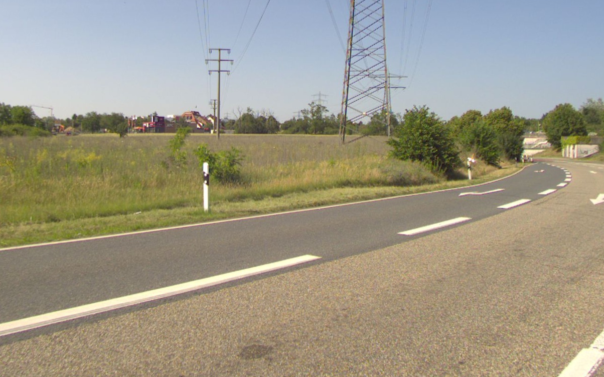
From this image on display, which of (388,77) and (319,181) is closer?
(319,181)

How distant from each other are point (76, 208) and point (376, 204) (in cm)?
777

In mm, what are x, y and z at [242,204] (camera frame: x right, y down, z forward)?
(-1580, 405, 12967)

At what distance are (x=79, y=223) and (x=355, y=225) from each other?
5368mm

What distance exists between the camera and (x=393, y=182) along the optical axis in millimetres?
22252

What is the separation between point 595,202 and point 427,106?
1607cm

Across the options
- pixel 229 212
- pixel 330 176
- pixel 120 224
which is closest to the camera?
pixel 120 224

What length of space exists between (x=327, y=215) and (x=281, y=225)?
1.84 m

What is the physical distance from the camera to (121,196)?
13146mm

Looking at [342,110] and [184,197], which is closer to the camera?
[184,197]

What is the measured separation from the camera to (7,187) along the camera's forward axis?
38.6 ft

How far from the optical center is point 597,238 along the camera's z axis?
932 centimetres

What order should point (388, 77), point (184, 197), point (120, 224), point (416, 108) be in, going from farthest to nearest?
point (388, 77) → point (416, 108) → point (184, 197) → point (120, 224)

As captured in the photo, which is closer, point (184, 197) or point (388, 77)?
point (184, 197)

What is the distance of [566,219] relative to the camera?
11772 mm

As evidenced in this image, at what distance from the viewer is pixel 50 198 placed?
39.4 feet

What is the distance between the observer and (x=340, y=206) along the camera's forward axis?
13152 mm

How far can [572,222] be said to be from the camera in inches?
443

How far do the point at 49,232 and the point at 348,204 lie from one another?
309 inches

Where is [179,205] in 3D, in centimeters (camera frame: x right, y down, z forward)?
(-310, 43, 1242)

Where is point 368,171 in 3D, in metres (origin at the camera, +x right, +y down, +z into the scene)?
(2.65, -0.68, 20.79)

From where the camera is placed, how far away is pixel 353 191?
16896 millimetres

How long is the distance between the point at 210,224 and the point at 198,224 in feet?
0.76
